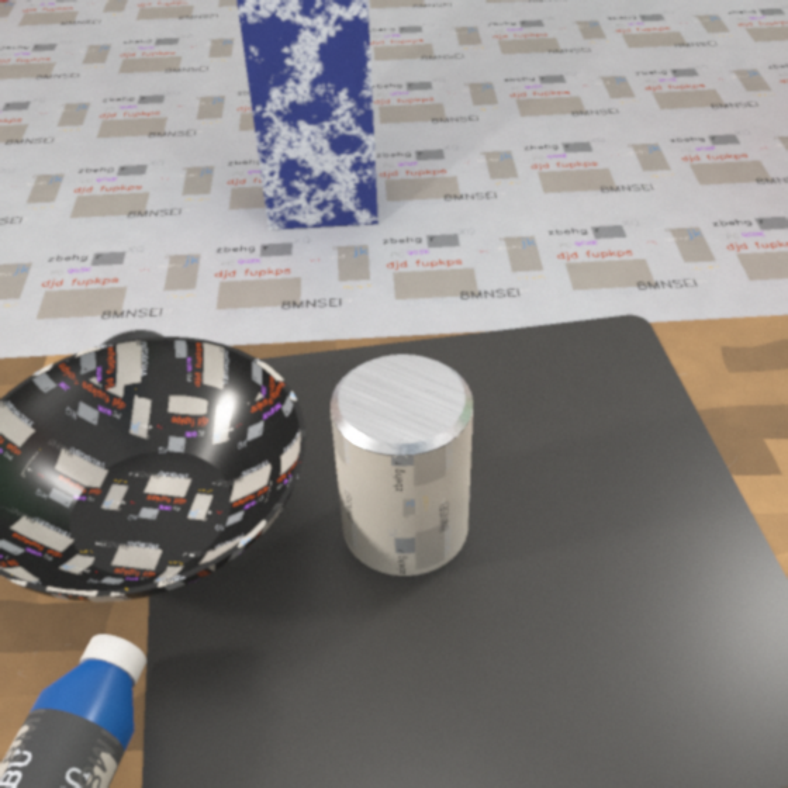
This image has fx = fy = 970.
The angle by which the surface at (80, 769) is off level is 47°.
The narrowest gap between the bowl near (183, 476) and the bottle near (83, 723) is 16 mm.
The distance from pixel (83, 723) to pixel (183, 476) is 188 mm.
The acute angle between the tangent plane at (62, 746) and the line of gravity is 72°.
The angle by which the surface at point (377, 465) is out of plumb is 0°.
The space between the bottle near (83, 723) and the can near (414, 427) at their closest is 128 mm.
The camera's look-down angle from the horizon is 44°.
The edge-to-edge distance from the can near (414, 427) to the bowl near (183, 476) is 19 mm.
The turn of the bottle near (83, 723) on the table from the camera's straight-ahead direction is 15°.
